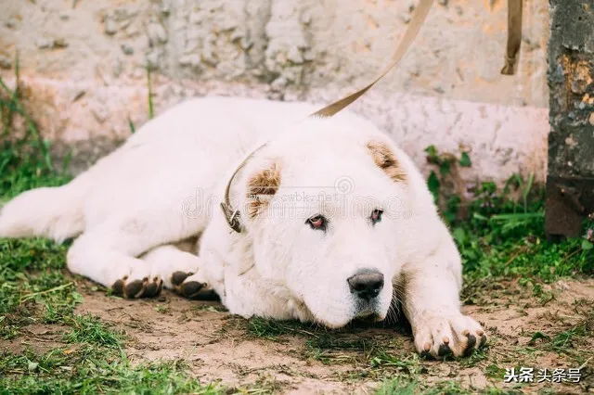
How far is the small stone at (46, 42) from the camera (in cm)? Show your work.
Edges: (36, 43), (53, 43)
True span ≈ 13.5 cm
Span in the image = 53 - 36 = 17 px
Focal length ≈ 710 px
Distance = focal length * true span / span in the image = 710 * 13.5 / 17 = 563.8 cm
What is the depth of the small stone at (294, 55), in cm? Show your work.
Edges: (295, 45), (295, 63)
True span ≈ 13.4 cm
Span in the image = 63 - 45 = 18 px
Distance = focal length * true span / span in the image = 710 * 13.4 / 18 = 528.6 cm
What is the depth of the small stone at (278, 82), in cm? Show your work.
Edges: (271, 82), (288, 82)
True span ≈ 12.6 cm
Span in the image = 288 - 271 = 17 px
Distance = focal length * true span / span in the image = 710 * 12.6 / 17 = 526.2 cm
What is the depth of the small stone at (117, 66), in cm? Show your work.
Edges: (117, 58), (117, 77)
True span ≈ 15.3 cm
Span in the image = 77 - 58 = 19 px
Distance = focal length * true span / span in the image = 710 * 15.3 / 19 = 571.7 cm
